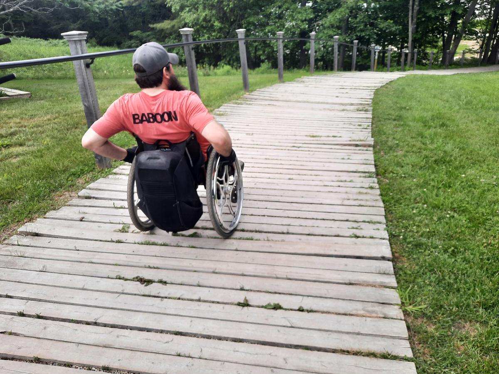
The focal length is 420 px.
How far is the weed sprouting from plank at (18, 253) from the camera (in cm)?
294.1
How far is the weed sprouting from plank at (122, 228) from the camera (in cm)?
325.2
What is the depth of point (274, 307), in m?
2.369
